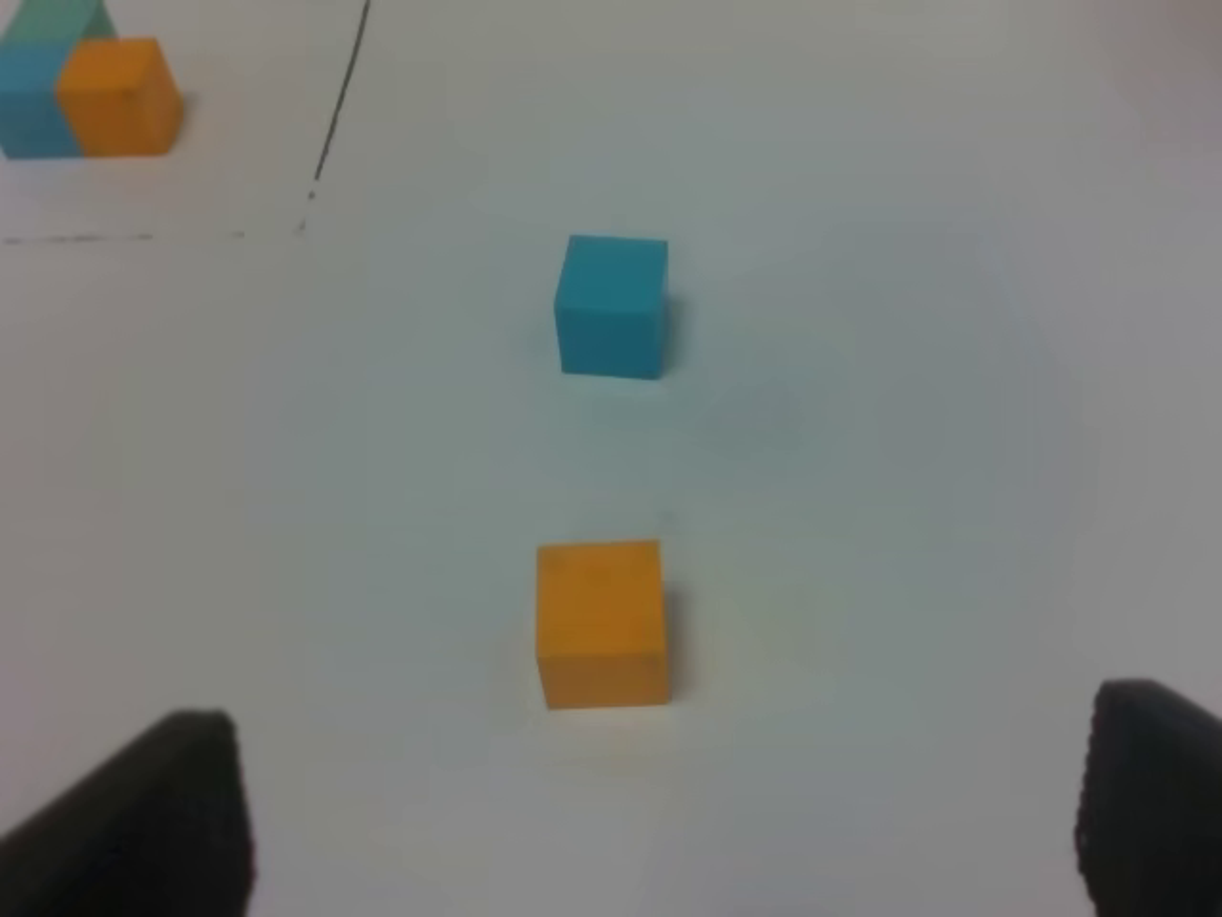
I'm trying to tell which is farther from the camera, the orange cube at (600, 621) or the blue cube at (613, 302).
blue cube
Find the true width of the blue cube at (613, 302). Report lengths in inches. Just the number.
1.7
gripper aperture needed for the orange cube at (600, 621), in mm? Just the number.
40
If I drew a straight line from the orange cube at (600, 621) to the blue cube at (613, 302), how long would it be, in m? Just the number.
0.139
